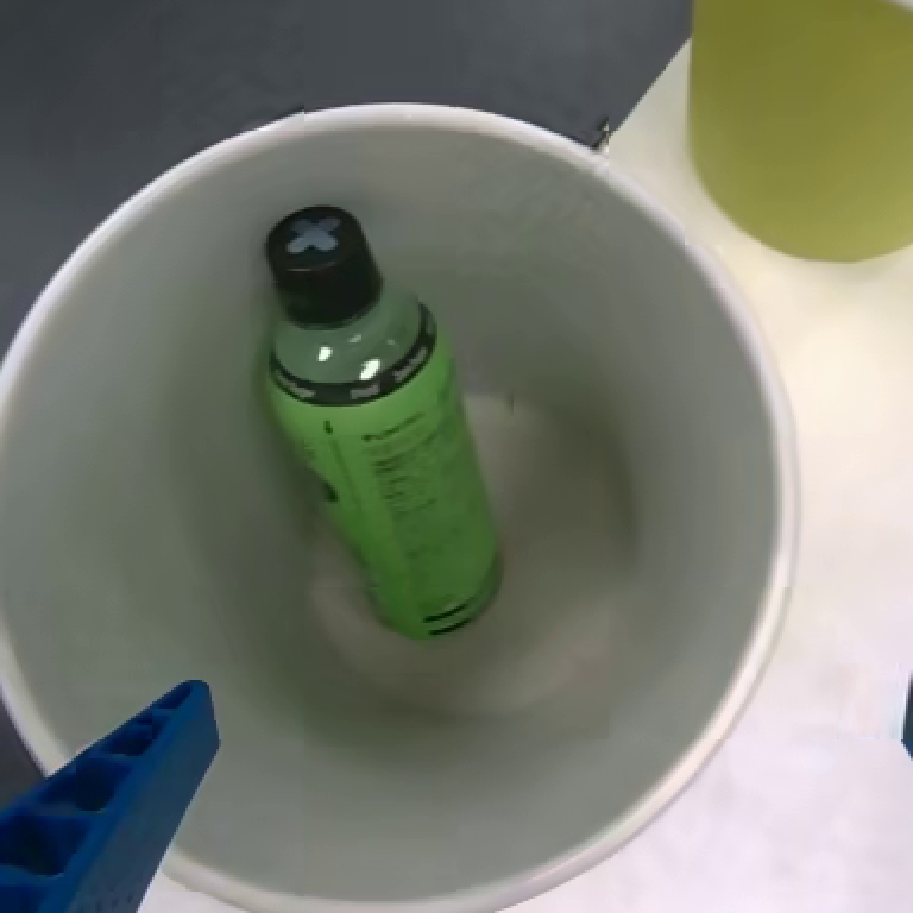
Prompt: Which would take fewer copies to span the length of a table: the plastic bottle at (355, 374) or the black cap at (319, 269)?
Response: the plastic bottle

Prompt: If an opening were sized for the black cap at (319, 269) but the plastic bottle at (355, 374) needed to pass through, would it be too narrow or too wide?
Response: too narrow

